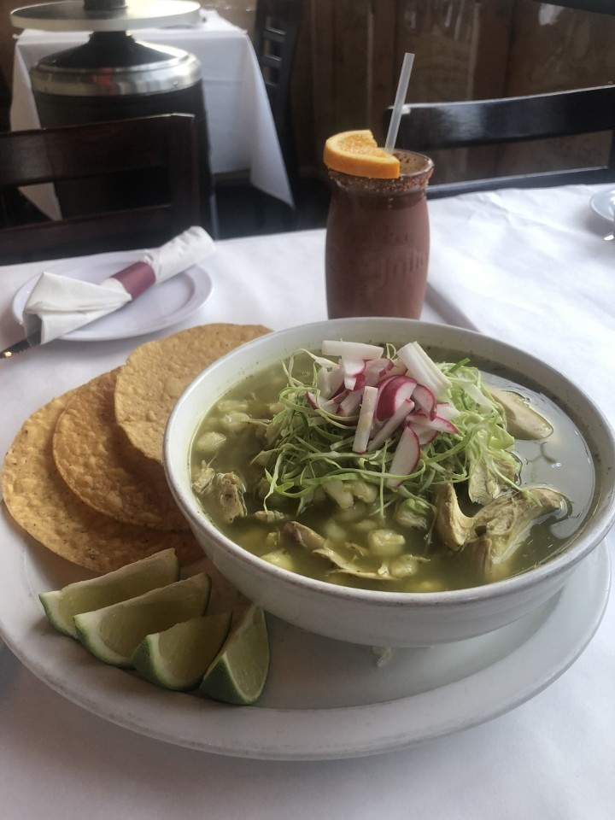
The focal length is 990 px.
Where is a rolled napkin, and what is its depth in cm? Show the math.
Position in the image: (112, 290)
Edge pixels: (25, 323), (213, 241)
Size in pixels = sqrt((213 - 25)^2 + (323 - 241)^2) = 205 px
Actual size: about 15.9 cm
Depth = focal length * actual size / size in pixels = 990 * 15.9 / 205 = 76.8 cm
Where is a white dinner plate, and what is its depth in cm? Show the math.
Position in the image: (134, 312)
Edge pixels: (14, 296), (207, 298)
Size in pixels = sqrt((207 - 14)^2 + (298 - 296)^2) = 193 px
Actual size: about 15.7 cm
Depth = focal length * actual size / size in pixels = 990 * 15.7 / 193 = 80.5 cm
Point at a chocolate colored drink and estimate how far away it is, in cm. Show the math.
Position in the image: (379, 242)
Edge pixels: (366, 315), (395, 151)
Size in pixels = sqrt((395 - 366)^2 + (315 - 151)^2) = 167 px
Actual size: about 11.8 cm
Depth = focal length * actual size / size in pixels = 990 * 11.8 / 167 = 70.0 cm
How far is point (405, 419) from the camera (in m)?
0.55
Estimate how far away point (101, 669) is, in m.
0.51
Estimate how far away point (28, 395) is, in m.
0.70
